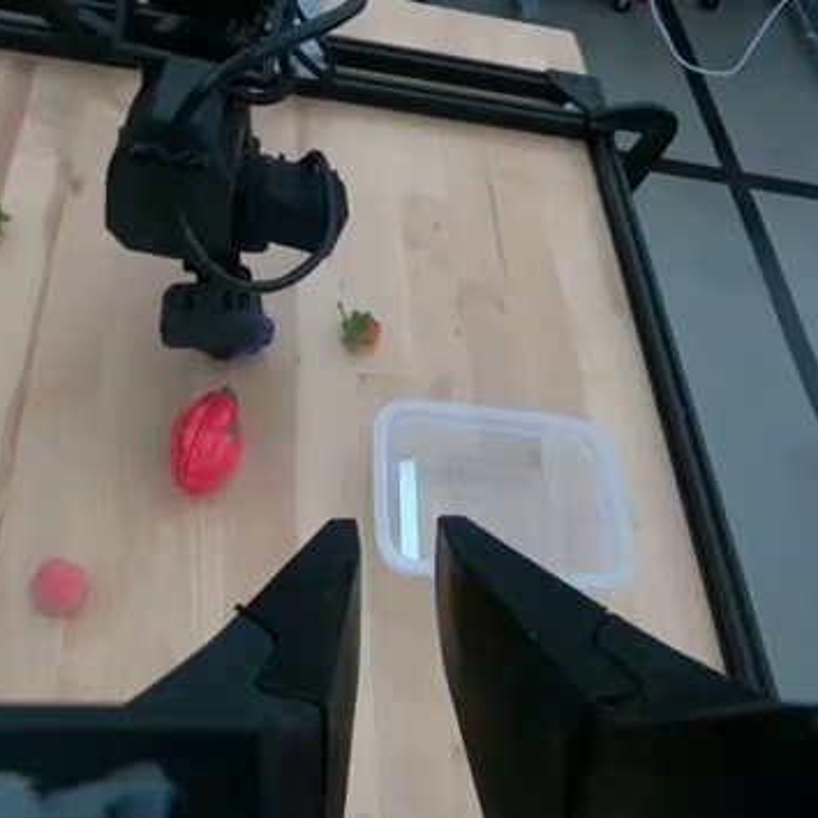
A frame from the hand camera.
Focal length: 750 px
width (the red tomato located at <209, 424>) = 4.4 cm.
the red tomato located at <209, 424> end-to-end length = 6.3 cm.
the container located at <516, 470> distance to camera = 56.1 cm.
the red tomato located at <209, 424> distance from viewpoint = 47.8 cm.
